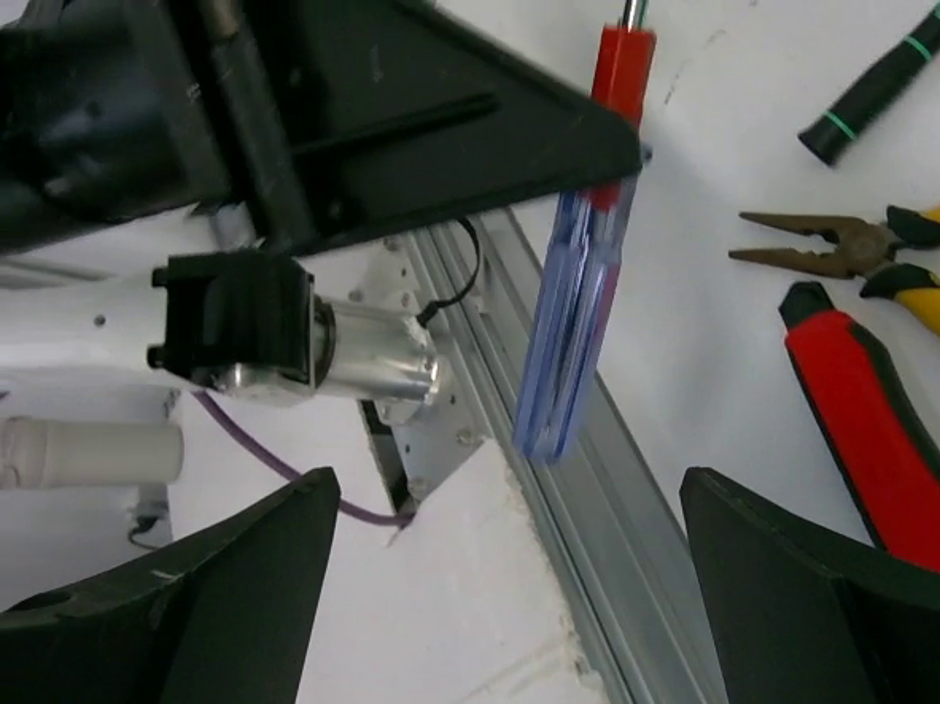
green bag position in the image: Not visible.
